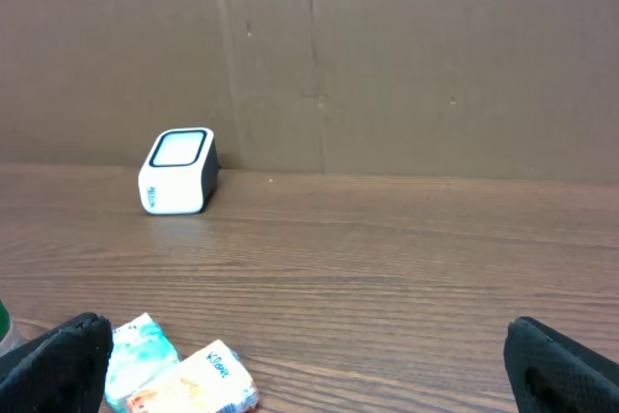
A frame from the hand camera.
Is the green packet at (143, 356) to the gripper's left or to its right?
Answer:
left
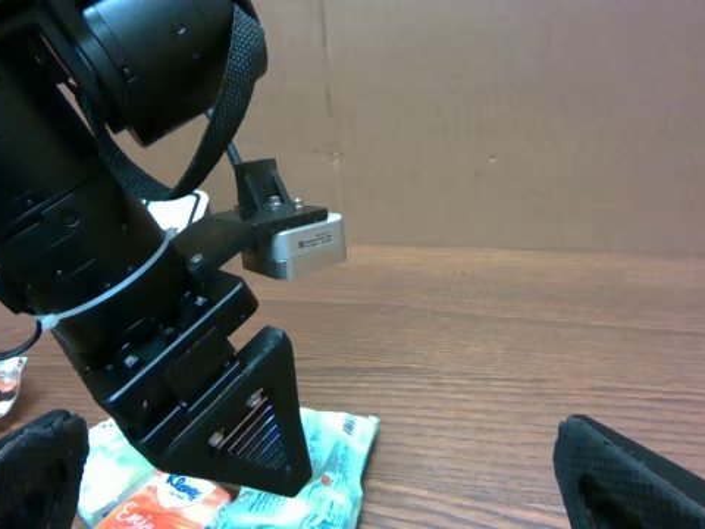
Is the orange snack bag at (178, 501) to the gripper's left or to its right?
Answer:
left
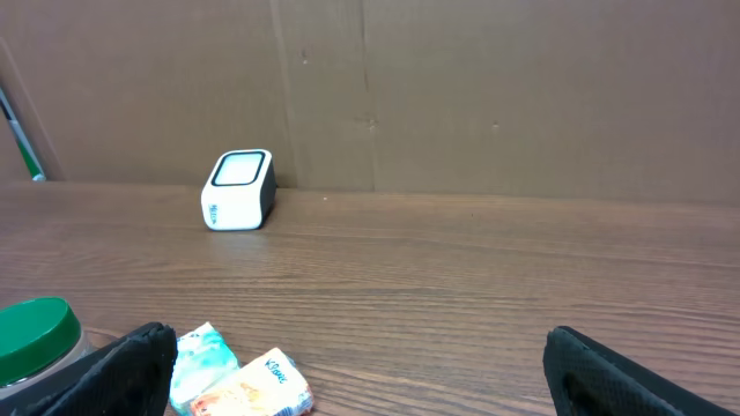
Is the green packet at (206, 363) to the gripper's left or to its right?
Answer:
left
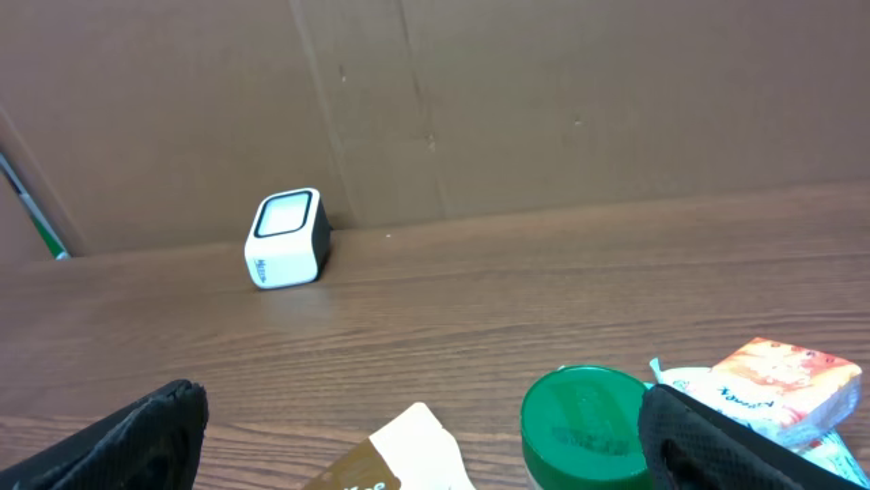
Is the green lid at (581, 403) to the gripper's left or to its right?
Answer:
right
